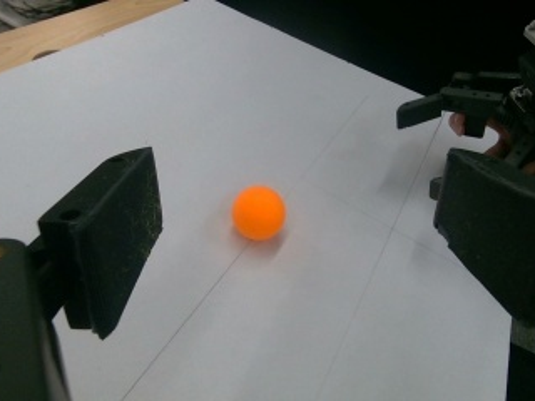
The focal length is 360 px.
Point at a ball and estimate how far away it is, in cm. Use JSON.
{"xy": [258, 211], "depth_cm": 25.5}
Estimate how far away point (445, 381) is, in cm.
23.7
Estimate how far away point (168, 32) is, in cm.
46.2
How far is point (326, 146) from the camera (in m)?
0.375
